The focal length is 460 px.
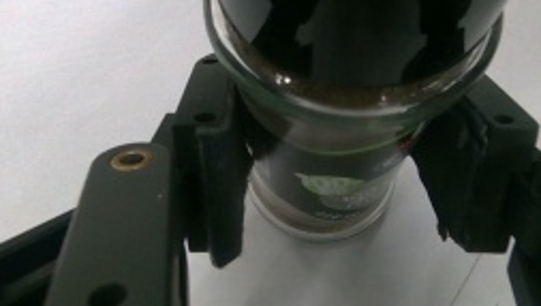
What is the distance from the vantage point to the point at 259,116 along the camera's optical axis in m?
0.07

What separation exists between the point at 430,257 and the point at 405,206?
1.5 cm

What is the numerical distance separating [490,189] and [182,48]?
11.3 centimetres

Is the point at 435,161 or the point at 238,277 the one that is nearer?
the point at 435,161

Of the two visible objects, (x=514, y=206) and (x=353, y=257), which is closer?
(x=514, y=206)

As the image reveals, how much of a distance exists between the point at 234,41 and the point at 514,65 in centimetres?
12.6

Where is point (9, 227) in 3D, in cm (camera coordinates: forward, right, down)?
(13.3, -7.2, 2.1)

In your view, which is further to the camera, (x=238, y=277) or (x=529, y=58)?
(x=529, y=58)

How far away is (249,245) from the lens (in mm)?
128

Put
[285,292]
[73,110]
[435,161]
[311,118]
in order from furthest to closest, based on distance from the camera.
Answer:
[73,110] > [285,292] > [435,161] > [311,118]

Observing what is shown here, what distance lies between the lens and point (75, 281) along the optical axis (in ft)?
0.15

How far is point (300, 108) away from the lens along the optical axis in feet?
0.18

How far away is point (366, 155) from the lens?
6.7 centimetres

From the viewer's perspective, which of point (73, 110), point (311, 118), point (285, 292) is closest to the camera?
point (311, 118)

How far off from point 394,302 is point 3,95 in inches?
5.20

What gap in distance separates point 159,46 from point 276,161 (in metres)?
0.09

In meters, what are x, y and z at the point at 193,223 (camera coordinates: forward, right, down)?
(0.072, -0.012, 0.011)

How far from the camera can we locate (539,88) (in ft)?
0.47

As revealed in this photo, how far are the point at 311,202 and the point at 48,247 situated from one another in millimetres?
46

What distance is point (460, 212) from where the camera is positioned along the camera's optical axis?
71mm

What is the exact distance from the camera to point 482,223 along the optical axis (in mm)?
69

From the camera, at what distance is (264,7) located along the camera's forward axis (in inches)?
1.73

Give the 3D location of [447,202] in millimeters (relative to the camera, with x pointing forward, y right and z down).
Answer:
(77, 30, 8)
